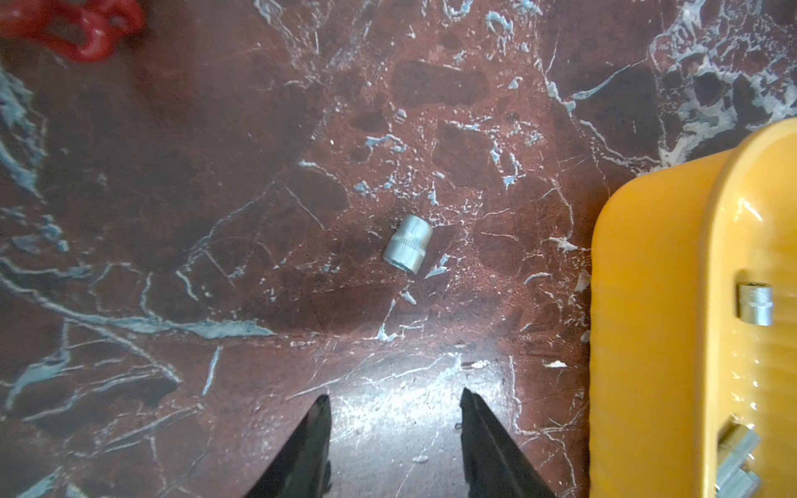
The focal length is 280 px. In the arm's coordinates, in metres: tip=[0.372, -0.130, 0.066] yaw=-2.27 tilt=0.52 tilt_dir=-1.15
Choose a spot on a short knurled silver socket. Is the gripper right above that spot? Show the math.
Short knurled silver socket: pixel (407, 250)
Where the gripper would land: (375, 353)
Offset right in the picture ≈ 0.013 m
Offset up in the picture ≈ 0.049 m
Picture right, in the arm's axes = (cos(yaw), sin(yaw)) = (cos(-2.27), sin(-2.27)) = (-0.644, -0.765)
Picture up, in the arm's axes = (-sin(yaw), cos(yaw)) = (0.765, -0.644)
Move = offset right · picture right + offset up · picture up = 0.013 · (-0.644, -0.765) + 0.049 · (0.765, -0.644) = (0.029, -0.042) m
Target = tip + move = (0.372, -0.130) + (0.029, -0.042) = (0.401, -0.172) m
Distance to move = √(0.029² + (-0.042)²) = 0.051 m
Lined up (within 0.02 m)? 0.051 ≥ 0.02, so no
